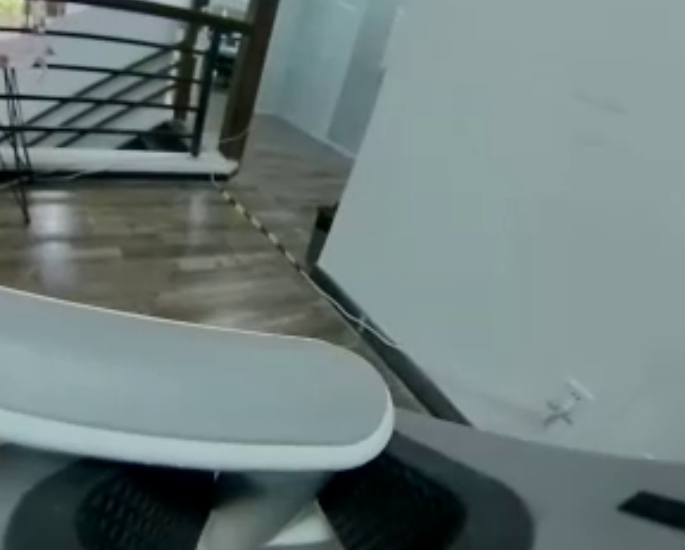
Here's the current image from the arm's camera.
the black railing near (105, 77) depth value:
5.2 feet
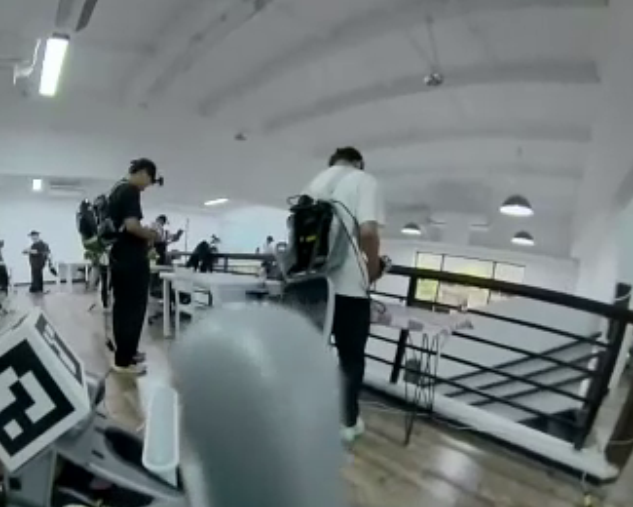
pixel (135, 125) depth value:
14.2 feet
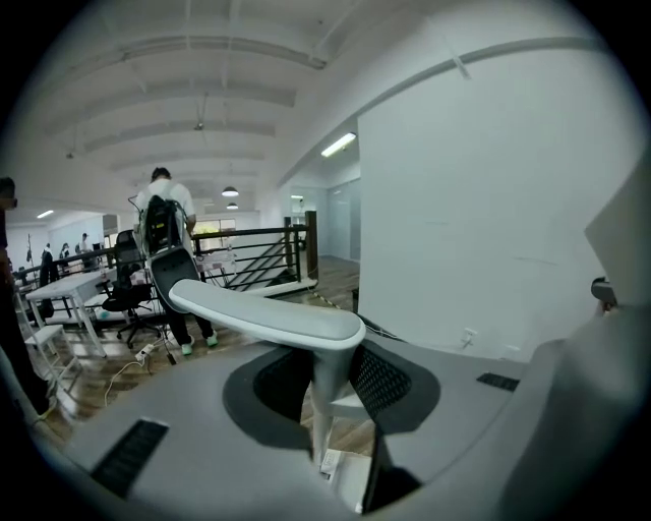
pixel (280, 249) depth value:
8.1 feet
